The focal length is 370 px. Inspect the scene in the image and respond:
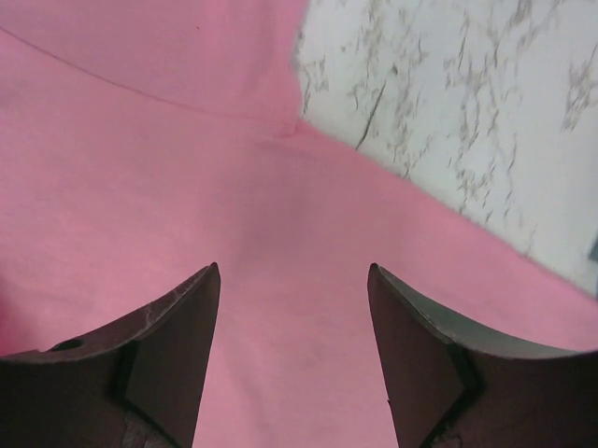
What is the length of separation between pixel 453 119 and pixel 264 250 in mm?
157

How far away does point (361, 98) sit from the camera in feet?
0.754

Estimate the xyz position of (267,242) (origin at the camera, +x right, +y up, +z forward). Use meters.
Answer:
(-0.018, -0.011, 0.224)

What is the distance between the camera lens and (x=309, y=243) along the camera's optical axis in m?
0.231

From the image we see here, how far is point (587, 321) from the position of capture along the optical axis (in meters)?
0.308

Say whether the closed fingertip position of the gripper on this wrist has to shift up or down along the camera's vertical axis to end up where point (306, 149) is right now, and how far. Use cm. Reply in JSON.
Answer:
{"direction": "up", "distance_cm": 6.7}

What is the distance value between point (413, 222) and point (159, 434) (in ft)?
0.675

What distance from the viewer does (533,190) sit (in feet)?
0.906

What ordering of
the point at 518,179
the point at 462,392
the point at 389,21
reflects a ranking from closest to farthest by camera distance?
the point at 462,392 < the point at 389,21 < the point at 518,179

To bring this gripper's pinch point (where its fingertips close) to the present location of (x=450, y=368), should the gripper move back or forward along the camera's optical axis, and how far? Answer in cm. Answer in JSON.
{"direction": "back", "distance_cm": 7.9}

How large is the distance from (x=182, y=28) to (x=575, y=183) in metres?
0.306

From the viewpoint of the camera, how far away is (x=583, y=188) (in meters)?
0.289

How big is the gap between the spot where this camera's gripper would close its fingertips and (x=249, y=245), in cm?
7.7

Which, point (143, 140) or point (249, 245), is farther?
point (249, 245)

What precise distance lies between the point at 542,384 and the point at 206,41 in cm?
21.3

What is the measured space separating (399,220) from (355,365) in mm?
104

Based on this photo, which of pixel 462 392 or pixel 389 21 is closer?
pixel 462 392

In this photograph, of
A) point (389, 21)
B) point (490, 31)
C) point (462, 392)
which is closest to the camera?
point (462, 392)

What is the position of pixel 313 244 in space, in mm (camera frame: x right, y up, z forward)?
(10, -12, 232)

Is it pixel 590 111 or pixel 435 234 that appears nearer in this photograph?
pixel 435 234

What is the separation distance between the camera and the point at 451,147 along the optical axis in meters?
0.252

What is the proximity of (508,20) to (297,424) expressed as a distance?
1.032ft

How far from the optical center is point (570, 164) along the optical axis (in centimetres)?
28.3

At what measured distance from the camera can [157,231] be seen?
20.5cm

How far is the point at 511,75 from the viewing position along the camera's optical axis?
0.258 metres

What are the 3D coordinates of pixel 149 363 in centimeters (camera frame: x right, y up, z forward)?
(-3.3, -3.1, 8.0)

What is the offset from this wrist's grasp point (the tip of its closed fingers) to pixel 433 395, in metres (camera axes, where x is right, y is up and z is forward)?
(0.032, -0.017, -0.069)
